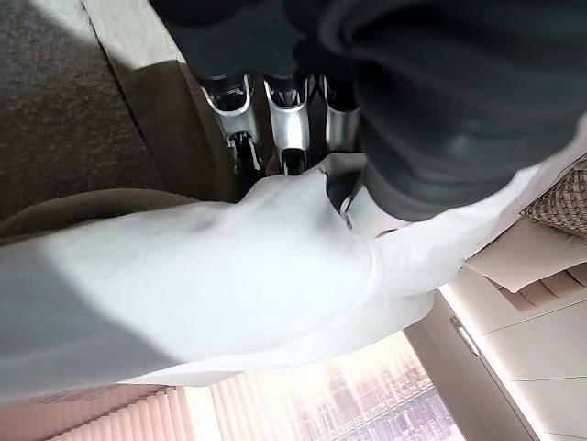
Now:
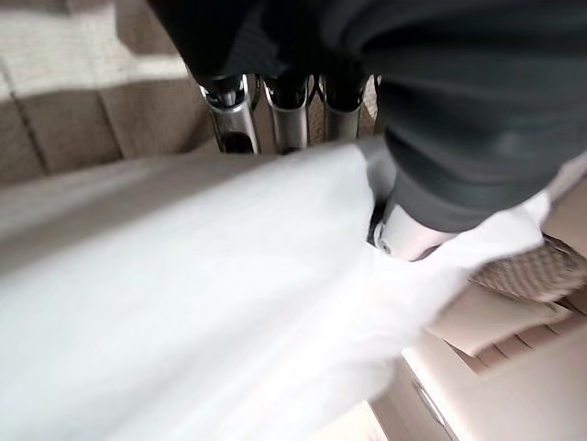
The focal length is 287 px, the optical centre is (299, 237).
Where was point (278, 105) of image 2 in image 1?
on the gripper
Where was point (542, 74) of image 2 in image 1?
on the gripper
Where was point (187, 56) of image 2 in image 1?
on the gripper
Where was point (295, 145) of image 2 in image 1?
on the gripper
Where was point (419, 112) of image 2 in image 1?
on the gripper
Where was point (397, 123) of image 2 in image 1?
on the gripper
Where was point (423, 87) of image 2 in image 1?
on the gripper
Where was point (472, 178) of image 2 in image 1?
on the gripper
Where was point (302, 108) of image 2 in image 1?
on the gripper
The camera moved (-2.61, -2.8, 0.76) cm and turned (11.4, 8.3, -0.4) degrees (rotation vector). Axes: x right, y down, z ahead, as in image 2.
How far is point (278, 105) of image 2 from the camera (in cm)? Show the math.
Match in image 1: it moves with the camera, so can't triangulate
Estimated depth ≈ 10.7 cm
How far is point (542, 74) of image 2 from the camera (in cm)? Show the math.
Match in image 1: it moves with the camera, so can't triangulate
Estimated depth ≈ 4.5 cm
